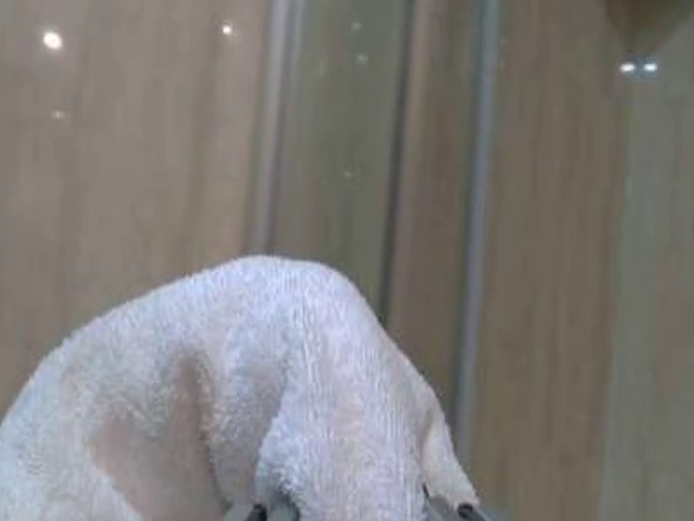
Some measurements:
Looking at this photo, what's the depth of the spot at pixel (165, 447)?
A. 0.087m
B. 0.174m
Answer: B
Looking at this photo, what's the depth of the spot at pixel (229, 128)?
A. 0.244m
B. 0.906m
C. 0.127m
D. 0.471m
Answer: B
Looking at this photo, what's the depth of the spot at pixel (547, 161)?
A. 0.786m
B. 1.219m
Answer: B
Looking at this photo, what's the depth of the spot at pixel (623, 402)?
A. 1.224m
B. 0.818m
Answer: A
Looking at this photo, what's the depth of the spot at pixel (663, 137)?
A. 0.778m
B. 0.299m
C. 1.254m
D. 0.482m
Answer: C
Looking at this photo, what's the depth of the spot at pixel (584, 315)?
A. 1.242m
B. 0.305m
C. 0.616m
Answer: A
